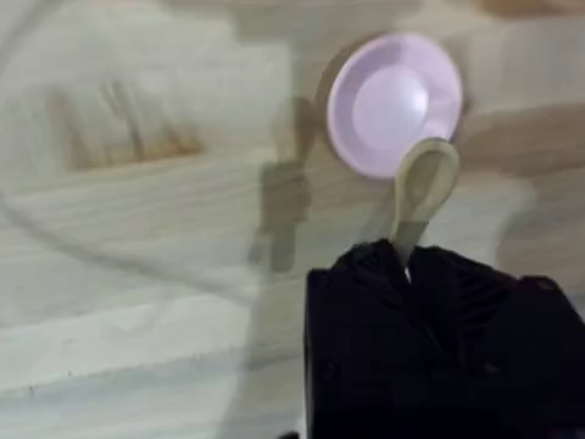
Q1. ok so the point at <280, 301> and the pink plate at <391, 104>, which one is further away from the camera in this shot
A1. point at <280, 301>

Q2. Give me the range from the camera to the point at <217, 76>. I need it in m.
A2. 0.247

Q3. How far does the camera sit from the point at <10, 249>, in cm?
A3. 26.8

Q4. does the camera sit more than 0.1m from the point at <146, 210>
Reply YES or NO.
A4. YES.

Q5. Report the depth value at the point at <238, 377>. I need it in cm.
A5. 32.2

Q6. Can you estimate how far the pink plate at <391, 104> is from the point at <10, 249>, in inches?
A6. 9.5

